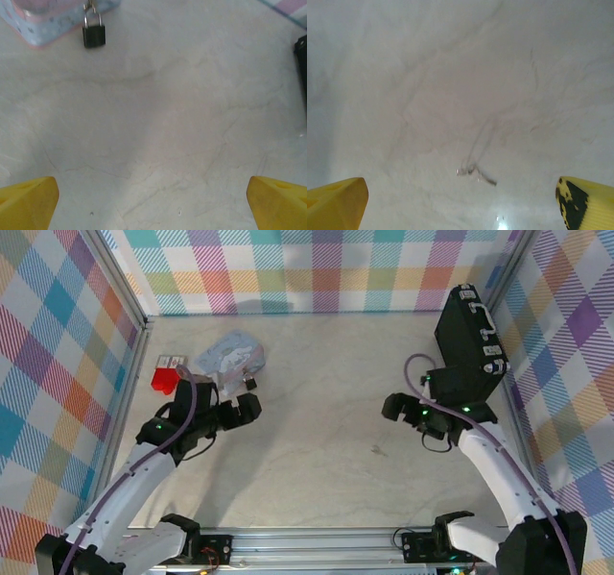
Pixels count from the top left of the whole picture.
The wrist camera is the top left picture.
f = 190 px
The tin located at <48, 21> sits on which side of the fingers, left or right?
left
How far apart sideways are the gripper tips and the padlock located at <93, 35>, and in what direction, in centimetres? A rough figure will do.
8 cm to the left
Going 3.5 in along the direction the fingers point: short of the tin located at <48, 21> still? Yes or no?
yes
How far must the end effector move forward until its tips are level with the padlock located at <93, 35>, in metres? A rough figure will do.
0.22 m
